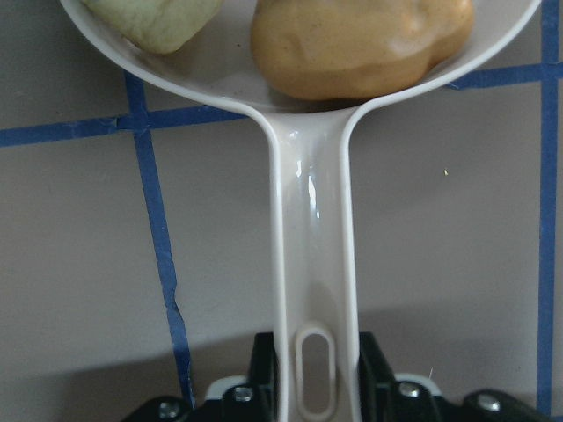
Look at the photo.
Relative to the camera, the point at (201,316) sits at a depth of 25 cm.
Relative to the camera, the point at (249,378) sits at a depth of 12 cm.
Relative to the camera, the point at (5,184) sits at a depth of 24 cm.
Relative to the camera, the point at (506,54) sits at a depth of 23 cm.
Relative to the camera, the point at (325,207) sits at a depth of 15 cm.
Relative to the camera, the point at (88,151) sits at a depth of 23 cm.
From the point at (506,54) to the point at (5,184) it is 29 cm.
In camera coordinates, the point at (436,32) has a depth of 17 cm.
